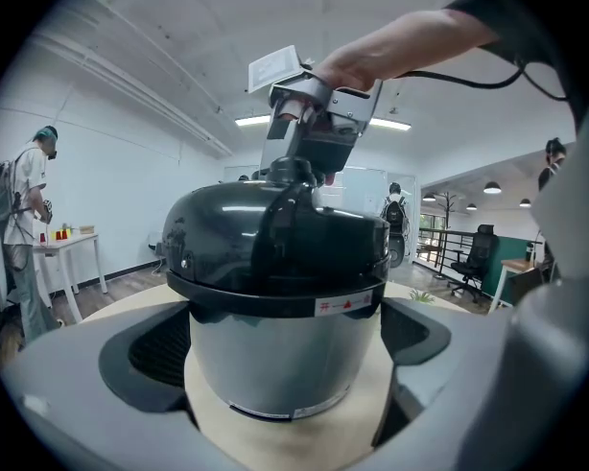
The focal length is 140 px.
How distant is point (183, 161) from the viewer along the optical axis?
2625 mm

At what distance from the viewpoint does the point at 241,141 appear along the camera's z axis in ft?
12.30

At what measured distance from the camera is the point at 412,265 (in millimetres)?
3318

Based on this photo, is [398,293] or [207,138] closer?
[398,293]

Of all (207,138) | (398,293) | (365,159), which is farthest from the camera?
(365,159)

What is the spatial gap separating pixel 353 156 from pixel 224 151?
3540 mm

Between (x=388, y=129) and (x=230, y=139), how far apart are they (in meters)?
4.67

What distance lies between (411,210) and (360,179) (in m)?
1.76

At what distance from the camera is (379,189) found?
136.94 inches

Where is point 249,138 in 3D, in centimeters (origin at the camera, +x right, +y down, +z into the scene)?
(-131.7, -286.8, 370.5)

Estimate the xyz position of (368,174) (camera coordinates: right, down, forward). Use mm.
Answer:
(1999, -1656, 3468)

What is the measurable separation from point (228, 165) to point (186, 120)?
1991 millimetres

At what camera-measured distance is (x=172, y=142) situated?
218.6 cm

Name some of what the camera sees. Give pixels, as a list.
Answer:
- cooker (277, 346)

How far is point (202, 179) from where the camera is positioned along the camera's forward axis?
132.34 inches

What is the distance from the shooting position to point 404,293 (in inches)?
16.63

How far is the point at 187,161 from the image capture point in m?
2.74
